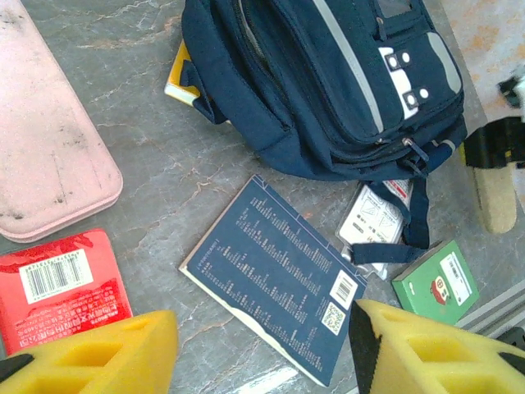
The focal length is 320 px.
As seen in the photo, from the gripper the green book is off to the right.
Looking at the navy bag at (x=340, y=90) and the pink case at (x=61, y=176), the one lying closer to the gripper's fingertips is the pink case.
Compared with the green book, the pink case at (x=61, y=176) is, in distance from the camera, closer.
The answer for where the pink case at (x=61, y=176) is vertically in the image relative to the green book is up.
